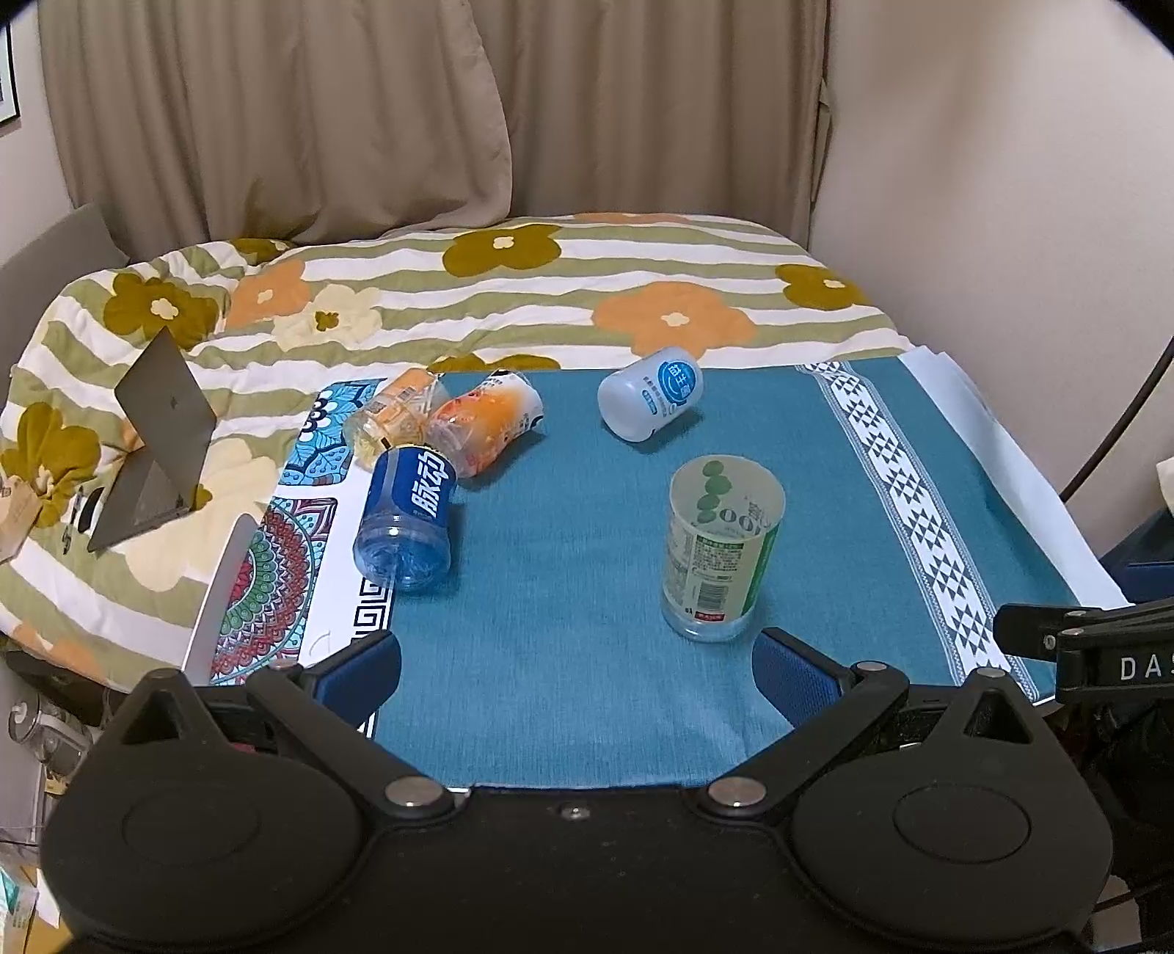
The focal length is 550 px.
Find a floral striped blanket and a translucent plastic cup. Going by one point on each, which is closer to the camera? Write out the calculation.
Floral striped blanket: pixel (271, 323), depth ≈ 99.9 cm
Translucent plastic cup: pixel (727, 505), depth ≈ 29.9 cm
Depths: 29.9 < 99.9
Closer: translucent plastic cup
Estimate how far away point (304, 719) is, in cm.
7.5
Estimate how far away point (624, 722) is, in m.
0.30
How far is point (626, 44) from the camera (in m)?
1.03
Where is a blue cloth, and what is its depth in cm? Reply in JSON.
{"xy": [544, 664], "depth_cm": 33.1}
